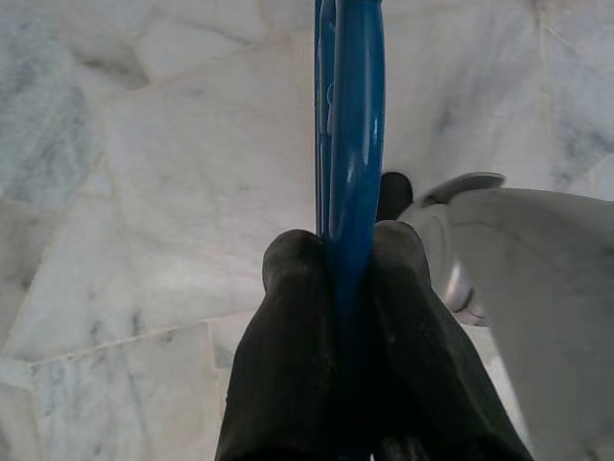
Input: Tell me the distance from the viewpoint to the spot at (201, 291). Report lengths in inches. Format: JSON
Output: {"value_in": 25.4}
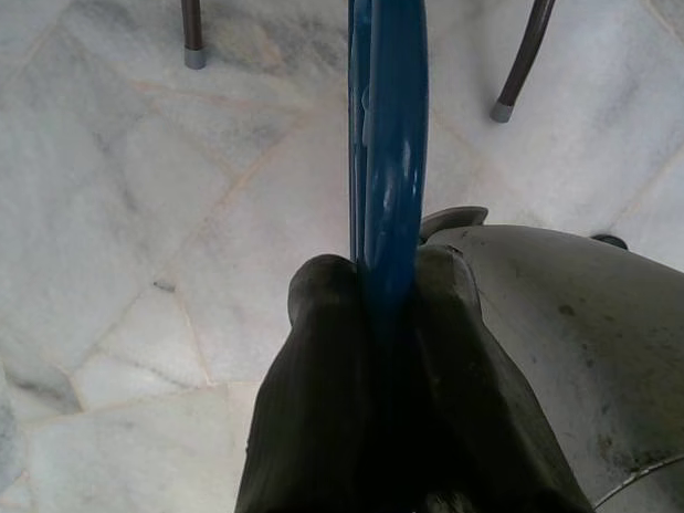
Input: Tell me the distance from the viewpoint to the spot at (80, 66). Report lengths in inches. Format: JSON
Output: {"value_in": 22.9}
